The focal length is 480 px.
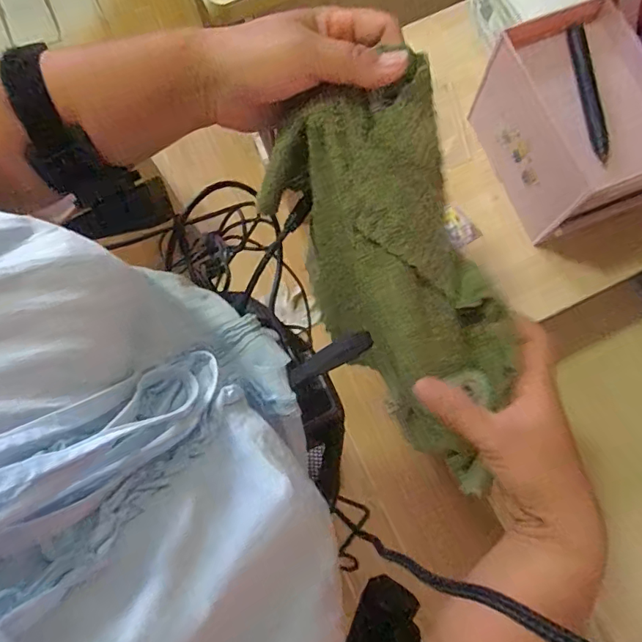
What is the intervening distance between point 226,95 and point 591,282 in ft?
1.24

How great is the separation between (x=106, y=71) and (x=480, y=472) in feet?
1.07

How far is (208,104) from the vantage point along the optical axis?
0.936ft

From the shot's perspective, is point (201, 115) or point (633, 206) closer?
point (201, 115)

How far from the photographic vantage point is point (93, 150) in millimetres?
300

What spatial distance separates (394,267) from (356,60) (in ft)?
0.37

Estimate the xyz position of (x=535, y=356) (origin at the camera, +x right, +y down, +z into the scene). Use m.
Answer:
(0.133, 0.022, 0.297)

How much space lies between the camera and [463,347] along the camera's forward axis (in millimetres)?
312

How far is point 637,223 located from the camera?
46.4 cm

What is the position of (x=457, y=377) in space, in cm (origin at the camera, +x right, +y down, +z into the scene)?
(8.8, 3.6, 30.8)

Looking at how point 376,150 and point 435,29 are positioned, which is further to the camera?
point 435,29

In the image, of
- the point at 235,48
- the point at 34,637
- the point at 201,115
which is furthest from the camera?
the point at 201,115

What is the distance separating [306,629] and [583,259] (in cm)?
41.8

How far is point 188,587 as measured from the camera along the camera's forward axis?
0.16 metres

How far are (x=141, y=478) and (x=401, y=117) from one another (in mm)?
224

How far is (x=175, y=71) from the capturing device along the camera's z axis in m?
0.27

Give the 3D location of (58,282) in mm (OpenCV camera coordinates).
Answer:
(-108, -16, 198)

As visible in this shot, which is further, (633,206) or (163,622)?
(633,206)

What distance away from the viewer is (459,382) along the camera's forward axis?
0.31m

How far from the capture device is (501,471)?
27.0 centimetres

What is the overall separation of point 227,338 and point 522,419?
0.608ft

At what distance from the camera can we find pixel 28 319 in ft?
0.59

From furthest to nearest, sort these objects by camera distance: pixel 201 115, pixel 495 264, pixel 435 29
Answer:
pixel 435 29
pixel 495 264
pixel 201 115
